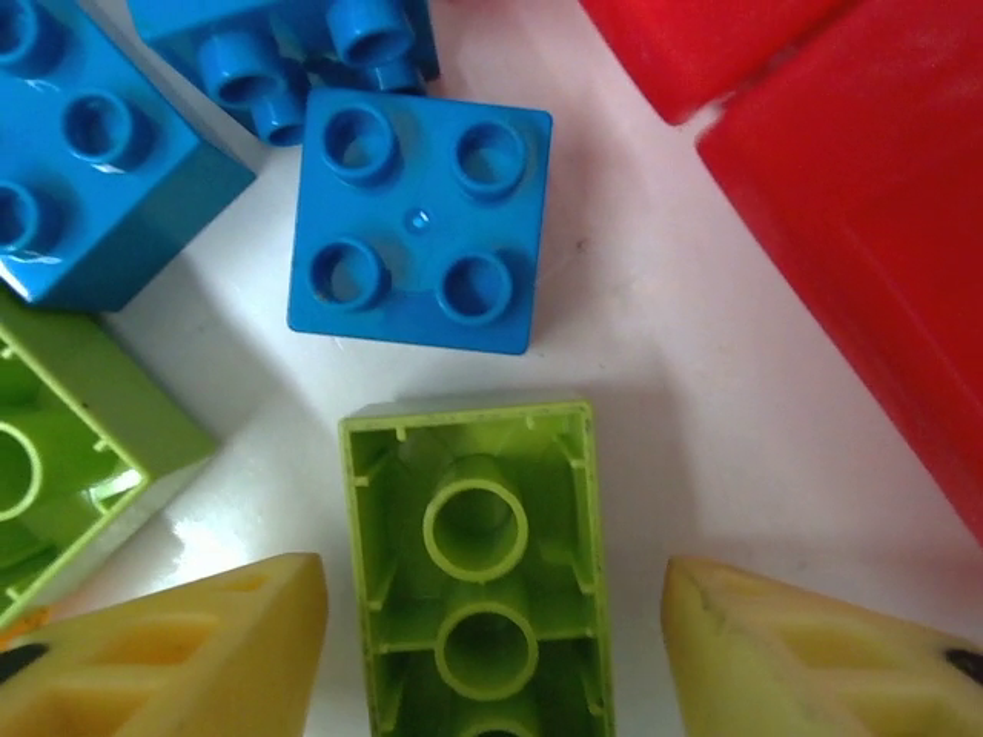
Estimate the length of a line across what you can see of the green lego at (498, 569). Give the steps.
Physical size ≈ 3.2 cm
Opposite edges: (357, 581), (600, 562)
Size in pixels = sqrt((600 - 357)^2 + (581 - 562)^2) = 244 px
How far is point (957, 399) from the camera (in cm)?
6.9
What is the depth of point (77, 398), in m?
0.076
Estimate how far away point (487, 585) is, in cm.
8.3
